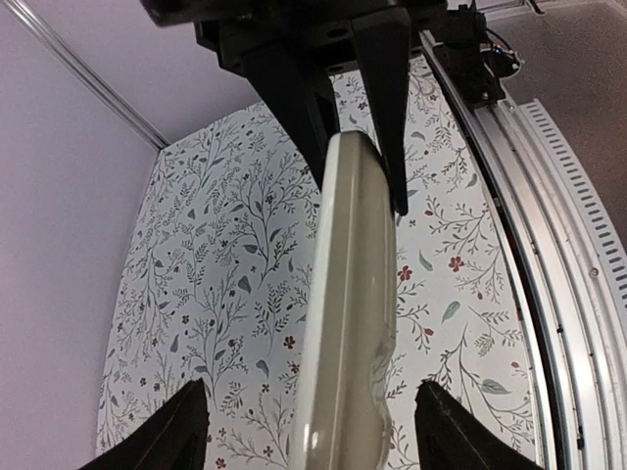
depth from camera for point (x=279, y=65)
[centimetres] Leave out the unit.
11
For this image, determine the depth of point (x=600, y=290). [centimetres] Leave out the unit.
27
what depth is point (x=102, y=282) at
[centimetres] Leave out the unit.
61
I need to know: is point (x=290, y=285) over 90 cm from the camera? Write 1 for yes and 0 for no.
0
